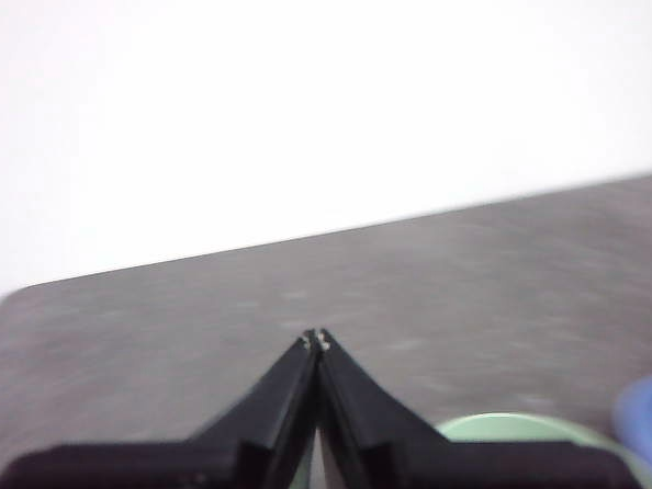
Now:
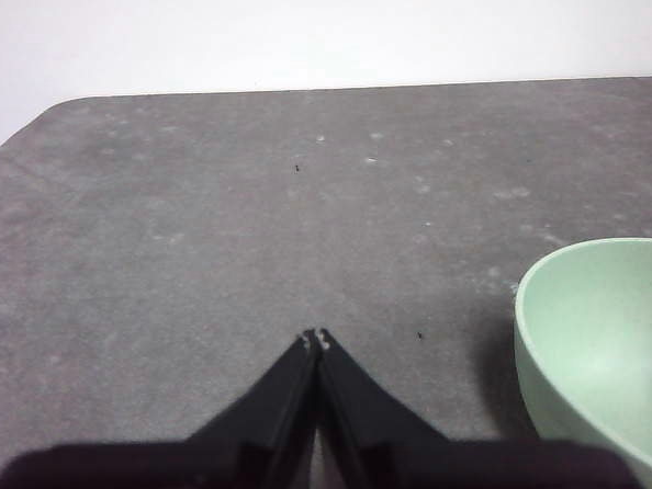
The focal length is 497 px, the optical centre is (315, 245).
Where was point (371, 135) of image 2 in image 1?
[286, 290]
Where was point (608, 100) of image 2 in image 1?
[472, 224]
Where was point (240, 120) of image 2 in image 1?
[171, 290]
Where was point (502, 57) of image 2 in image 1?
[384, 197]
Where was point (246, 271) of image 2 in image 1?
hidden
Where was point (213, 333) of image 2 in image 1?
out of view
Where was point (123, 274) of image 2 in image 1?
hidden
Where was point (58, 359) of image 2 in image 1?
out of view
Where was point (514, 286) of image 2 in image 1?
hidden
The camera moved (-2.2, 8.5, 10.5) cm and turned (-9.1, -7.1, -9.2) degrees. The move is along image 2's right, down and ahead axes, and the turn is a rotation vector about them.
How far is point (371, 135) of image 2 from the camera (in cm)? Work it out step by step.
Match in image 1: (286, 290)
Lens distortion: small
Corrected for the turn = (286, 290) rotated by (9.1, 7.1, 9.2) degrees = (347, 211)
Shift in y = 211 − 135 = 76 px
Pixels from centre = 211 − 245 = -34 px
Depth = (focal length × move down − pixels from centre × move ahead) / shift = (497 × 8.5 − (-34) × 10.5) / 76 = (4224.5 − (-357)) / 76 = 4581.5 / 76 = 60.3 cm
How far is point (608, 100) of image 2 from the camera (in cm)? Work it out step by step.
Match in image 1: (472, 224)
Lens distortion: small
Corrected for the turn = (472, 224) rotated by (9.1, 7.1, 9.2) degrees = (554, 173)
Shift in y = 173 − 100 = 73 px
Pixels from centre = 173 − 245 = -72 px
Depth = (focal length × move down − pixels from centre × move ahead) / shift = (497 × 8.5 − (-72) × 10.5) / 73 = (4224.5 − (-756)) / 73 = 4980.5 / 73 = 68.2 cm
